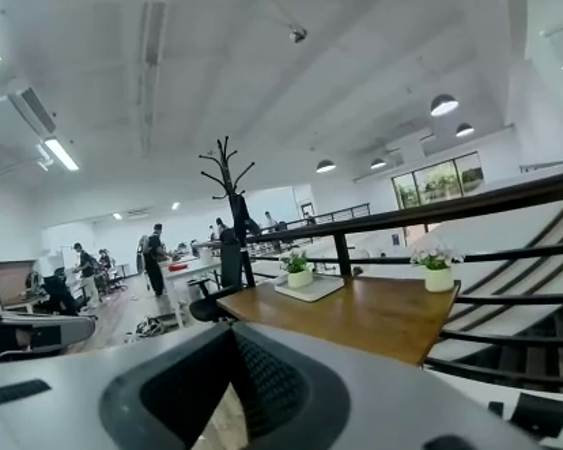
<question>Estimate the distance between the camera and pixel (226, 263). In m, please.</question>
<answer>2.11</answer>
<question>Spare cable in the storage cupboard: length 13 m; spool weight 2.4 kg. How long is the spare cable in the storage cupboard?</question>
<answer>The spare cable is 13 m long.</answer>
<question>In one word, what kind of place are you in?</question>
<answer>Office</answer>
<question>camera to the flower at (297, 273) distance pls
In m, please.</question>
<answer>1.04</answer>
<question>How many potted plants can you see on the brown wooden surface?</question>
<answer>There are two potted plants on it.</answer>
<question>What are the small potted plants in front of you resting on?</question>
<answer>The small potted plants are on a brown wooden table, one of them on a tray.</answer>
<question>Are the camera and pixel (288, 178) more than 7.3 m apart? (Y/N)</question>
<answer>N</answer>
